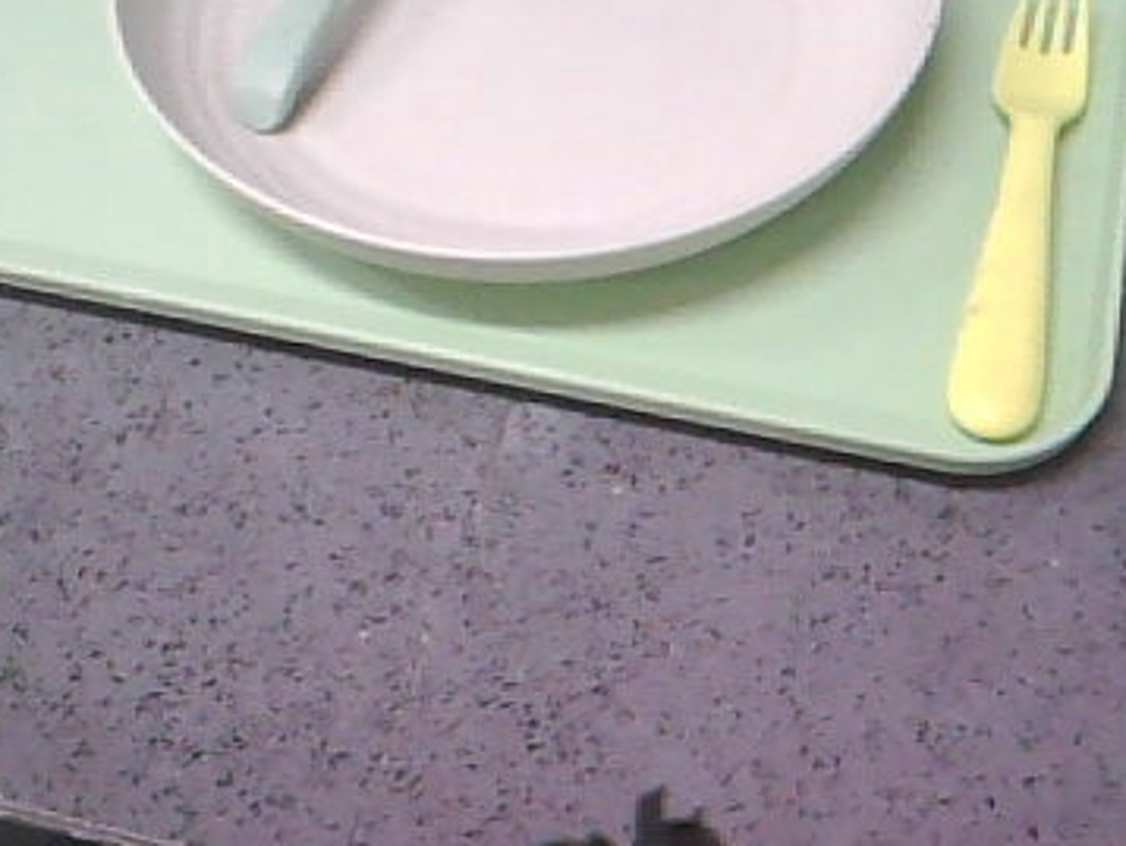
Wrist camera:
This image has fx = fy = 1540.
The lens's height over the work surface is 30.3 centimeters.
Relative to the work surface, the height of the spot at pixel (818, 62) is 0.0 centimeters.
